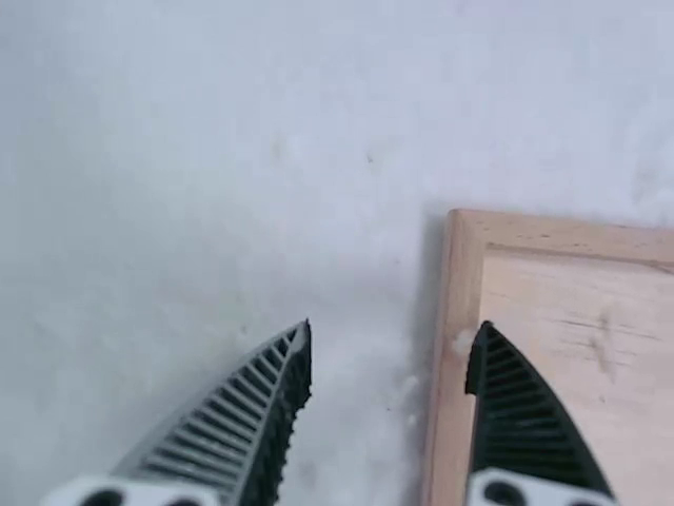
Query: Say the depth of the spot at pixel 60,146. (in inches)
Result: The spot at pixel 60,146 sits about 5.3 inches away.
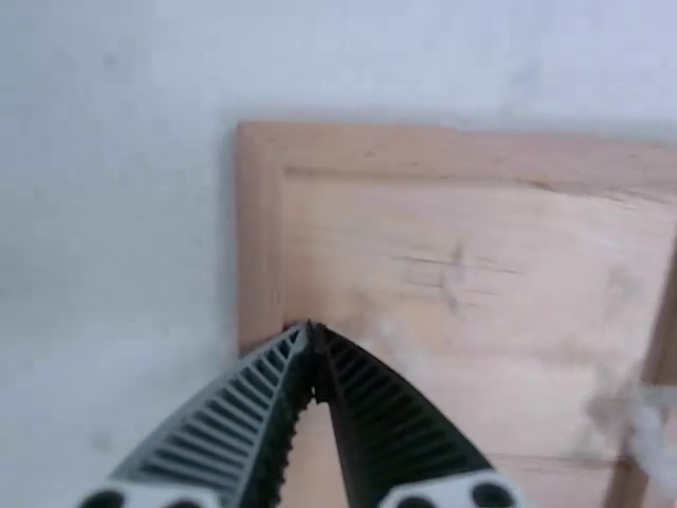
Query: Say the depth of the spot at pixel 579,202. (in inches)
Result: The spot at pixel 579,202 sits about 4.4 inches away.
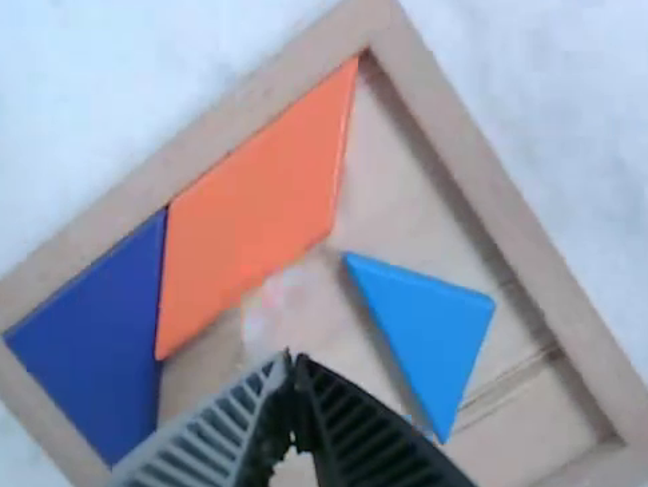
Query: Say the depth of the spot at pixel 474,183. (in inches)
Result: The spot at pixel 474,183 sits about 4.9 inches away.
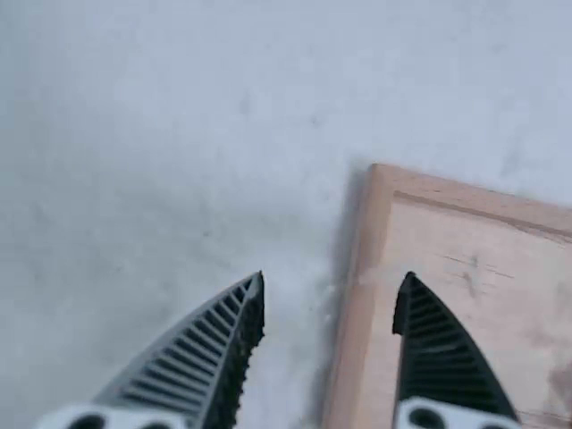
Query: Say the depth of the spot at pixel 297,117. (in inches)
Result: The spot at pixel 297,117 sits about 6.1 inches away.
